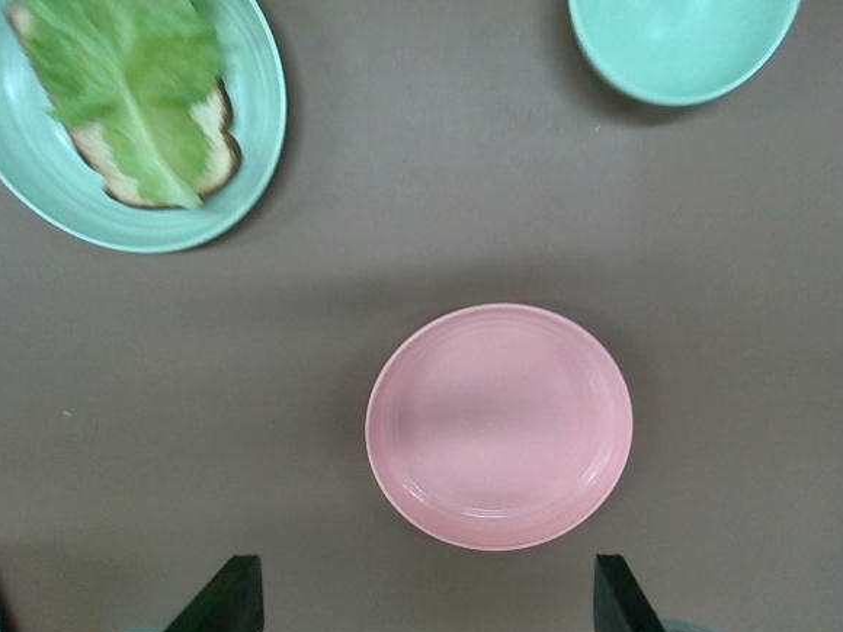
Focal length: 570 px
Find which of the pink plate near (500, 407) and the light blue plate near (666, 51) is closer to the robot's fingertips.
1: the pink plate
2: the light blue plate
1
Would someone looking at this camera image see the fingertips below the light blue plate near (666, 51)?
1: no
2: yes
2
